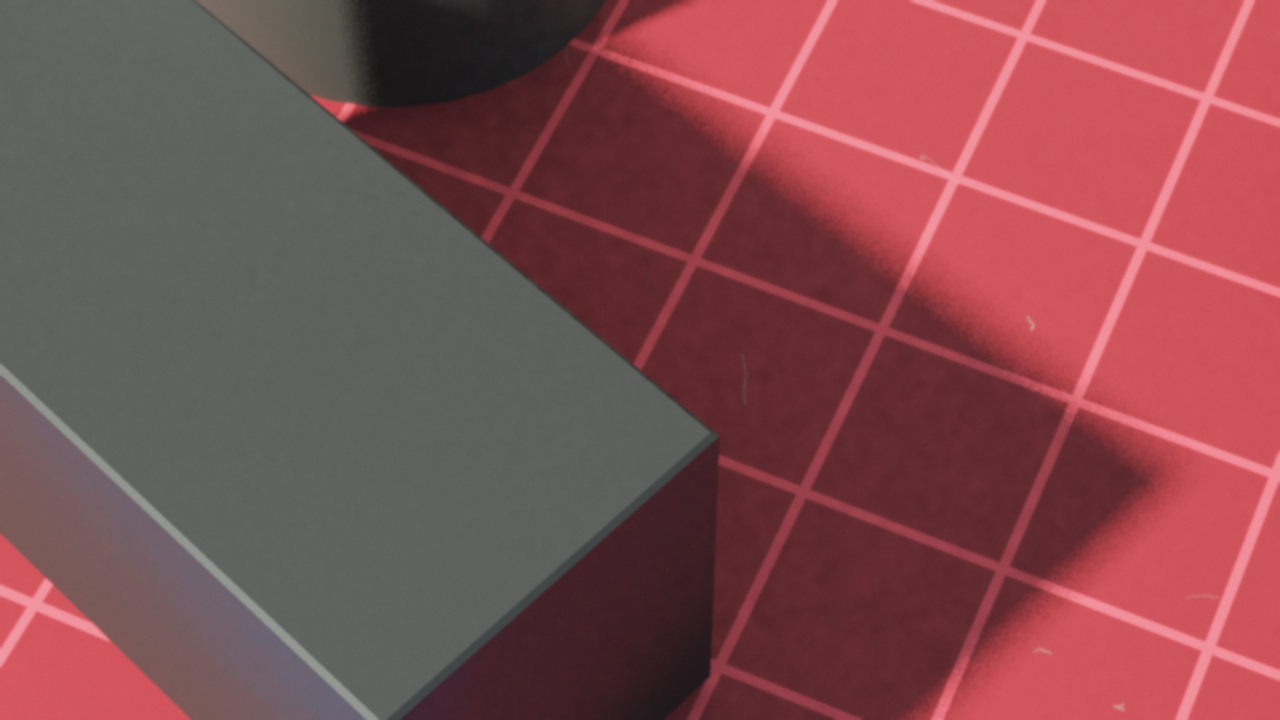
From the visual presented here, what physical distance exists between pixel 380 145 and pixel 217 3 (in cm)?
3.5

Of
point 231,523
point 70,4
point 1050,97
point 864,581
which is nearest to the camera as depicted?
point 231,523

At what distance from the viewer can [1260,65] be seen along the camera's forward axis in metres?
0.47

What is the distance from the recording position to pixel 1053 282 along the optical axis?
45.0cm

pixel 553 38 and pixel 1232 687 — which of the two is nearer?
pixel 1232 687

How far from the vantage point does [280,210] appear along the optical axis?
1.226 feet

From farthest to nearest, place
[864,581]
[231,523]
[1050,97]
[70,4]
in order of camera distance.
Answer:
[1050,97] → [864,581] → [70,4] → [231,523]

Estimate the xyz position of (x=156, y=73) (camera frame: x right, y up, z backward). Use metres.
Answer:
(-0.064, 0.038, -0.386)

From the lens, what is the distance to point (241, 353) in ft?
1.19

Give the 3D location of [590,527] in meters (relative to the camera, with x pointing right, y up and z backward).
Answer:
(-0.006, -0.020, -0.349)

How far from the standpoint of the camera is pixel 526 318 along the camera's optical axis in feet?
1.20

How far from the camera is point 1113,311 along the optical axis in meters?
0.45

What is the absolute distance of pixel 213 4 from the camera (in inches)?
18.39

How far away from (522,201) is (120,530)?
0.11 metres

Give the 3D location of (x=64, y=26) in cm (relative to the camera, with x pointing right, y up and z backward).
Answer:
(-7.8, 4.5, -39.0)

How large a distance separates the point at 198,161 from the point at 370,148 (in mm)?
22

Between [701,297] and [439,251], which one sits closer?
[439,251]

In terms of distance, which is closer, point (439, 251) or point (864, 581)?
point (439, 251)

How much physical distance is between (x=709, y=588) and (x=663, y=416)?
4.0 cm

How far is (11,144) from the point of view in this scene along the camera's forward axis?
0.38m

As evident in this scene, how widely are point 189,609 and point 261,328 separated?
37 mm

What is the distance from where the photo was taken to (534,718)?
0.37 metres

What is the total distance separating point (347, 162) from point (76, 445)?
0.05 metres
